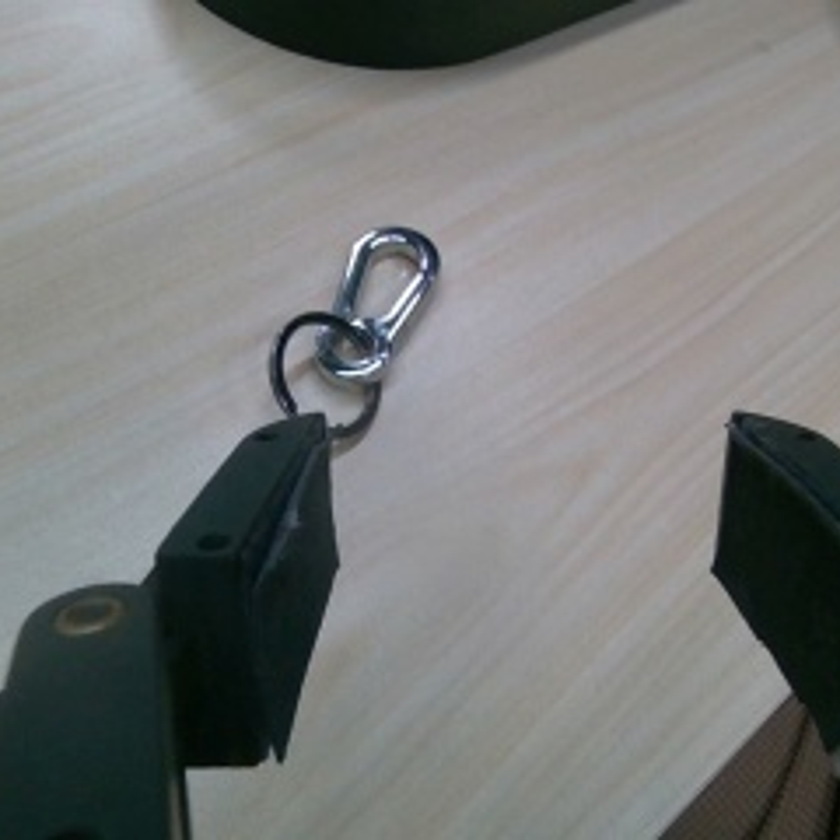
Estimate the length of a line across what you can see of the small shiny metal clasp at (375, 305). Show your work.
Real size: about 1.8 cm
Opposite edges: (342, 292), (410, 319)
Size in pixels = sqrt((410 - 342)^2 + (319 - 292)^2) = 73 px
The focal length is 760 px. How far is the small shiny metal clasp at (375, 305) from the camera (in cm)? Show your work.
Distance from the camera = focal length * real size / size in pixels = 760 * 1.8 / 73 = 18.7 cm
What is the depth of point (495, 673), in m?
0.16
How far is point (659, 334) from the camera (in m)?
0.21
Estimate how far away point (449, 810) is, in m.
0.15
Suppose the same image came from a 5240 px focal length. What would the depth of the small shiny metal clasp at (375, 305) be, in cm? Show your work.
Distance from the camera = focal length * real size / size in pixels = 5240 * 1.8 / 73 = 129.2 cm
